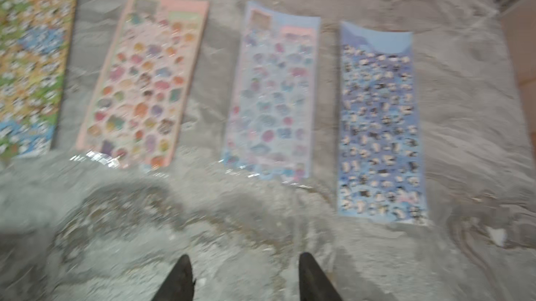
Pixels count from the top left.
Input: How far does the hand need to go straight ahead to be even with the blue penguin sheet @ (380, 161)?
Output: Around 16.9 cm to go.
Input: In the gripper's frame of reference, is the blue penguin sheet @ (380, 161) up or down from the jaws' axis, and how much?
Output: Shift 6.5 cm down.
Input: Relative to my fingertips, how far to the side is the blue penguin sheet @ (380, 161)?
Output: Roughly 14.6 cm to the right.
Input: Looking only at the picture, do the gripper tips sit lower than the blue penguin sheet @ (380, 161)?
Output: Yes.
